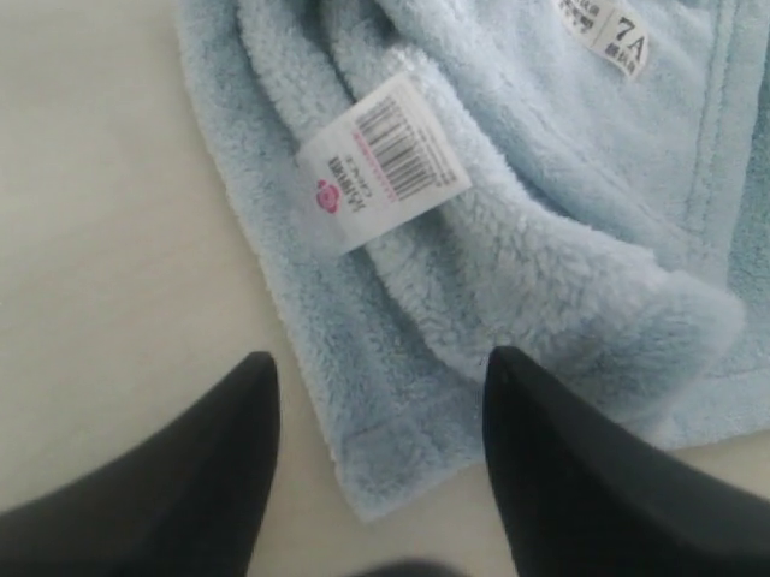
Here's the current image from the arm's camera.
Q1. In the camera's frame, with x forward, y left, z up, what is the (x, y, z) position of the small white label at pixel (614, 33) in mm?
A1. (205, -79, 78)

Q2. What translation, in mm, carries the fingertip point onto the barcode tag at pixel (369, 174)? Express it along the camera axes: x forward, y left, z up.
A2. (29, 5, 54)

